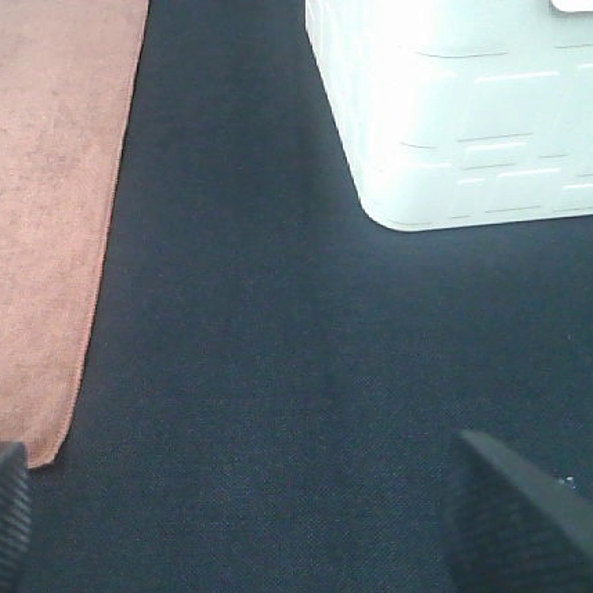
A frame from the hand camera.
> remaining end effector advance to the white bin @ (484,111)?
0.250 m.
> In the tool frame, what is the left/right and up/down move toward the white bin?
Right 0.129 m and up 0.041 m.
